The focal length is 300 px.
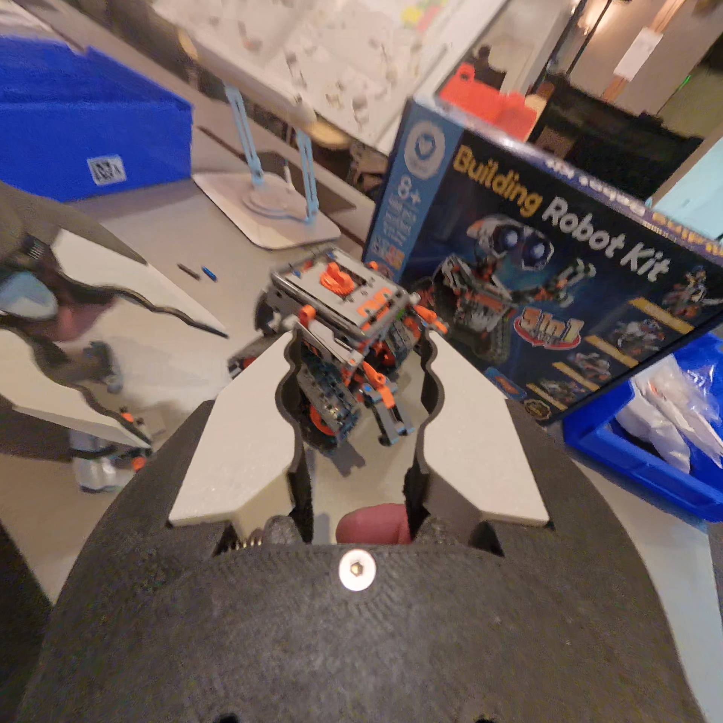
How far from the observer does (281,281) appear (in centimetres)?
23.2

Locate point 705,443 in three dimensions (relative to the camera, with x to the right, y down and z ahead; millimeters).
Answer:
(400, 95, 352)

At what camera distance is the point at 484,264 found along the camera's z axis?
31.8cm

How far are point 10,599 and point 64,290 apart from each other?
17.5 centimetres

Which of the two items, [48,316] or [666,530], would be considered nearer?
[48,316]

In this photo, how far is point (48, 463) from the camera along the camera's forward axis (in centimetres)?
21.4

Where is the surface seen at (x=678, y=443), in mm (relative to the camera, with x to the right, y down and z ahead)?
(369, 95, 353)

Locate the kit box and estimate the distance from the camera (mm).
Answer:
(548, 293), 295 mm

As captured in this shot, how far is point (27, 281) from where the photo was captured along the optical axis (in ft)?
0.578

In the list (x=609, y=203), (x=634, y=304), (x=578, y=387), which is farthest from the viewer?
(x=578, y=387)

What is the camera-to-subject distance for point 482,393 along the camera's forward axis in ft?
0.309

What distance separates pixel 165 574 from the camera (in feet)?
0.170

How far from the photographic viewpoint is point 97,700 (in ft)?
0.122

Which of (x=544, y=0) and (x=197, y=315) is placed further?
(x=544, y=0)

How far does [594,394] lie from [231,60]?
1.855ft

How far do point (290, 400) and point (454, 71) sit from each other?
1.308 feet

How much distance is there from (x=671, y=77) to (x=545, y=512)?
783.2 cm

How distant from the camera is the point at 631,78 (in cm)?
424.2
